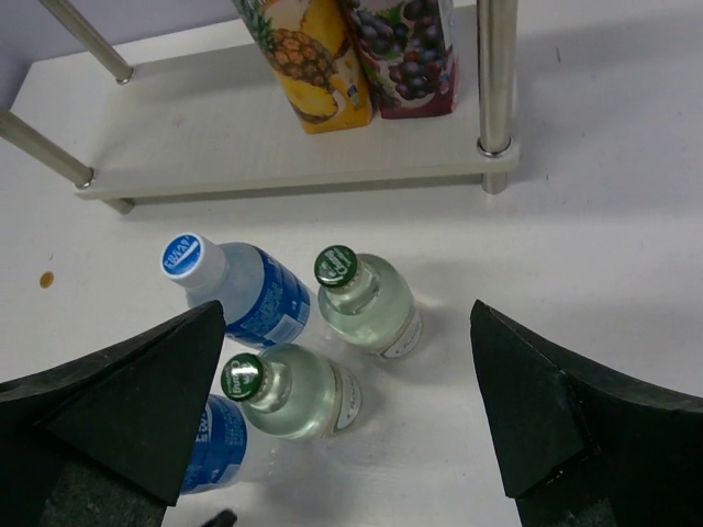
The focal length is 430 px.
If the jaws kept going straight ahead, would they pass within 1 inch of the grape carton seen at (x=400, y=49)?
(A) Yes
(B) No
B
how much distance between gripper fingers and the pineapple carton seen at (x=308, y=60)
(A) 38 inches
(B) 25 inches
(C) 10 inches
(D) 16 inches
C
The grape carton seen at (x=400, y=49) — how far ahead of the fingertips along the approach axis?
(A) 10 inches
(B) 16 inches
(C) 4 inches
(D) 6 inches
A
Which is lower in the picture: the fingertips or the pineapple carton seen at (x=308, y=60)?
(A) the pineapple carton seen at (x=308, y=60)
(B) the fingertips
B
